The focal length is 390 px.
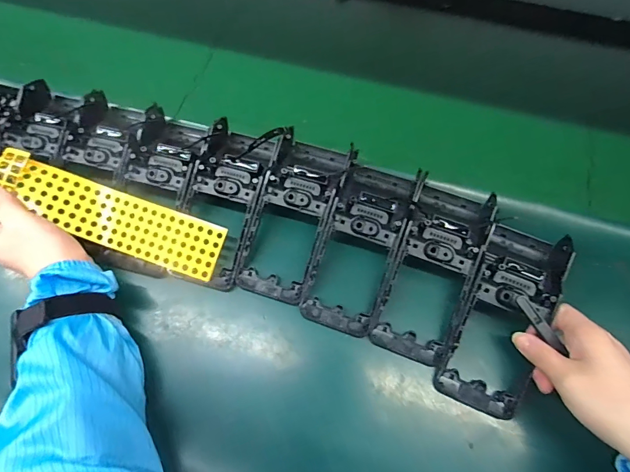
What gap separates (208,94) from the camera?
1.808 ft

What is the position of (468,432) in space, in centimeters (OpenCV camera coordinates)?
(13.6, 17.4, 34.5)

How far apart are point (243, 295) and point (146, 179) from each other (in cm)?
15.9

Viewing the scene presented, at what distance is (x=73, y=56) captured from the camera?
0.62m

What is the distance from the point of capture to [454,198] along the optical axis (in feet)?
1.40

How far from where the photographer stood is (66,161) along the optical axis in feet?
1.36

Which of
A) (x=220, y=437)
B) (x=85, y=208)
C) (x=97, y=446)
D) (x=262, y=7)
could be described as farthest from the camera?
(x=262, y=7)

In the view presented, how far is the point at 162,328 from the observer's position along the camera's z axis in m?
0.38

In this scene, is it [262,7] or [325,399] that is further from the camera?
[262,7]

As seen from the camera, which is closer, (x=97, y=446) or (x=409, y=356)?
(x=97, y=446)

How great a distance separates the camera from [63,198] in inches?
15.19

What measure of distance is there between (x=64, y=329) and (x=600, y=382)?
41.2cm

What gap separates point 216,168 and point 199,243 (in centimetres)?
8.4

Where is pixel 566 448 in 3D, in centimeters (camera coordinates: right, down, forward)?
(21.3, 18.0, 33.0)

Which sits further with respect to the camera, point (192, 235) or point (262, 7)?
point (262, 7)

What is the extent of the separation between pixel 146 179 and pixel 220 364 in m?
0.20

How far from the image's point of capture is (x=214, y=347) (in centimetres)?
38.1

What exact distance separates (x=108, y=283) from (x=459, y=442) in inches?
13.43

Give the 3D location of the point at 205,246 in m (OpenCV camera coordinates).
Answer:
(-0.110, 0.011, 0.393)

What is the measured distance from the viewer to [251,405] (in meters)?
0.37

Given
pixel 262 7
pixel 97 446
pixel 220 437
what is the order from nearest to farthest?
1. pixel 97 446
2. pixel 220 437
3. pixel 262 7

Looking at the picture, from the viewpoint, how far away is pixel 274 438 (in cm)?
35.7

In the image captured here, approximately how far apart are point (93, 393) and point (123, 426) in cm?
3.4
